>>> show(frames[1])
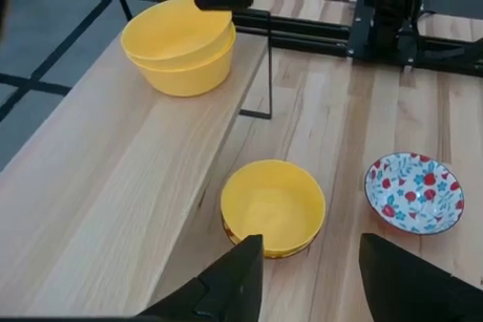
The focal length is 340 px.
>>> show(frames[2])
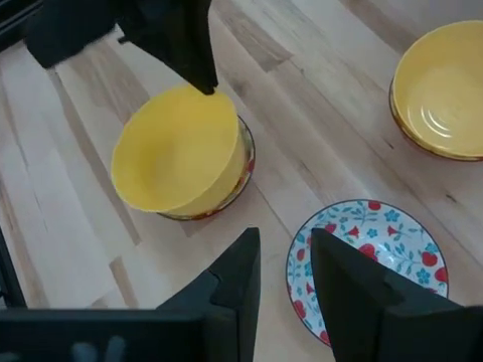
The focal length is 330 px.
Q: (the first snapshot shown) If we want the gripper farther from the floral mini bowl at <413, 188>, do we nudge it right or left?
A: Left.
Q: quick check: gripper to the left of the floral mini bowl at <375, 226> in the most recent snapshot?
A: Yes.
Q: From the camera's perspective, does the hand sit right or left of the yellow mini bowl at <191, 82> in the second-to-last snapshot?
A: Right.
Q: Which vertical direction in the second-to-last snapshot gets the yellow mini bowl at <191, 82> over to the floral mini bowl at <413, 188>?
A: Down.
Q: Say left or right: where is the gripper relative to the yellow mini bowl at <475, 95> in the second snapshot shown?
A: Left.
